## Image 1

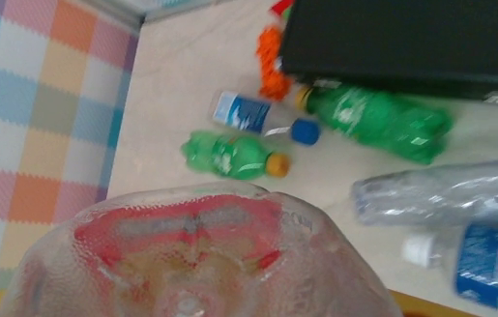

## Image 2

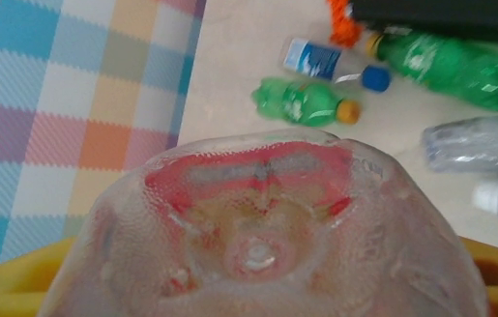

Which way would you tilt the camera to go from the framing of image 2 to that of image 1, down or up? Up.
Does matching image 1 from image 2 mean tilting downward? No.
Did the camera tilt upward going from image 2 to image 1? Yes.
